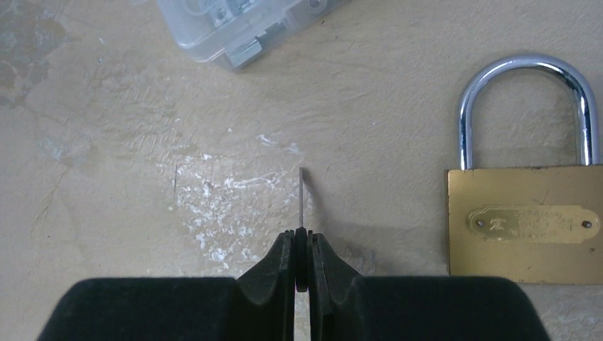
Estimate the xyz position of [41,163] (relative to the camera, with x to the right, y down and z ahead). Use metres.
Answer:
(-0.187, -0.007, 0.215)

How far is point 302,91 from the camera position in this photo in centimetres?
17.1

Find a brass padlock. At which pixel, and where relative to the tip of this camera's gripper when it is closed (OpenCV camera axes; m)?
[523, 220], offset (0.096, -0.016, -0.014)

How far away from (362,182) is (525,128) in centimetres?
8.1

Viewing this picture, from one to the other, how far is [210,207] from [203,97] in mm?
66

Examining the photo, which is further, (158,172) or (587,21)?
(158,172)

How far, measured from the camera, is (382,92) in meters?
0.161

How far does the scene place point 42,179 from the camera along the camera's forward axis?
0.215 meters

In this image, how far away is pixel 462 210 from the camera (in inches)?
5.50

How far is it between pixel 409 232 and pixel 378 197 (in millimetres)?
24

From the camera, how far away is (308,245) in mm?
130

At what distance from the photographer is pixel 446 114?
0.154m

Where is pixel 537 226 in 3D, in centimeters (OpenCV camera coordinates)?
(9.9, 2.3, 13.1)

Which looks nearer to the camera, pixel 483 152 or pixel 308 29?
pixel 483 152

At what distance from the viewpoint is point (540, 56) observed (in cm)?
14.2

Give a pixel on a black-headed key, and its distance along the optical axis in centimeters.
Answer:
(301,249), 13.1 centimeters

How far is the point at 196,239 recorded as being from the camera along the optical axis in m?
0.187

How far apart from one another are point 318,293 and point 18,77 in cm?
27.0

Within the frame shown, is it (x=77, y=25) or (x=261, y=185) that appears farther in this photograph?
(x=77, y=25)
